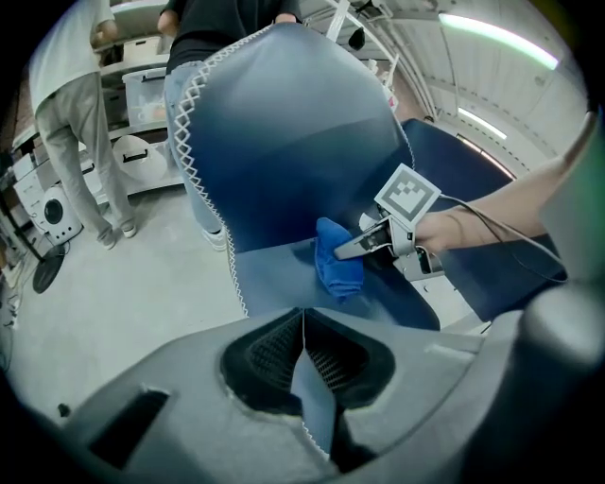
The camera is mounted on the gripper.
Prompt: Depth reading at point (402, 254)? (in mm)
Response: 184 millimeters

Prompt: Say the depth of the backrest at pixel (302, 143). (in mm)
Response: 178 millimeters

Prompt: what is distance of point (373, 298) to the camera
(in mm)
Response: 271 millimeters

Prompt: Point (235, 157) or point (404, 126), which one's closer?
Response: Point (235, 157)

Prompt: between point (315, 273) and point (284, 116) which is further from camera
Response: Point (315, 273)

